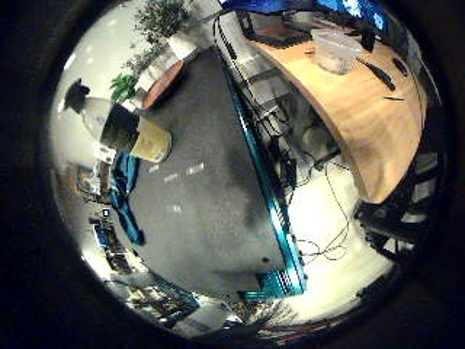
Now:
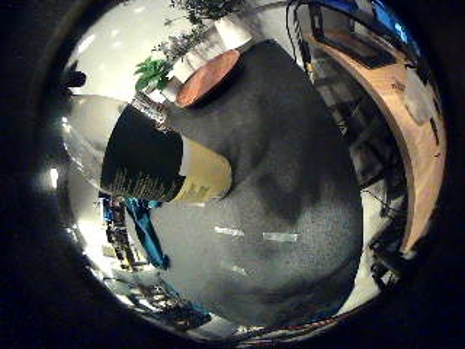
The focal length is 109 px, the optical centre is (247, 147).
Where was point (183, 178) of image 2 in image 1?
[138, 133]
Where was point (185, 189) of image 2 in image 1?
[139, 140]
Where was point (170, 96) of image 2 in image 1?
[137, 103]
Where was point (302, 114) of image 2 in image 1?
[212, 94]
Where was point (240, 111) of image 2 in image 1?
[180, 102]
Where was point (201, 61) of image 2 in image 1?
[160, 72]
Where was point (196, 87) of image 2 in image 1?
[155, 92]
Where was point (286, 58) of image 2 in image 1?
[216, 59]
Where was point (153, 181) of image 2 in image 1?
[125, 131]
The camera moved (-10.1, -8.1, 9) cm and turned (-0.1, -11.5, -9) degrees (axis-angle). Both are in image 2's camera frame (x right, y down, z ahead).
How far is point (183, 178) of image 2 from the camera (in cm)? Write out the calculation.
Match in image 1: (138, 133)
Lens distortion: too large to triangulate
Depth by eye ≈ 8.8 cm
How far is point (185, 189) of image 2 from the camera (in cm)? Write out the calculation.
Match in image 1: (139, 140)
Lens distortion: too large to triangulate
Depth by eye ≈ 9.2 cm
